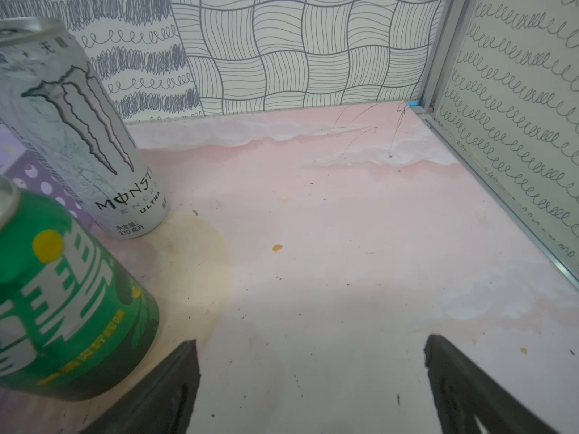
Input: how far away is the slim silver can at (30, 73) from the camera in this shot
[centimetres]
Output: Somewhere near 12.9 cm.
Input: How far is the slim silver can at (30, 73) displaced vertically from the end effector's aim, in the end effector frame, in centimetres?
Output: Target offset 9.2 cm up.
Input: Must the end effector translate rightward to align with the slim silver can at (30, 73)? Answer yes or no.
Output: No.
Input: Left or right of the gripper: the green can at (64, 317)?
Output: left
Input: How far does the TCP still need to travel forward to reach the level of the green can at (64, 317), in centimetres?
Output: Around 1.1 cm forward.
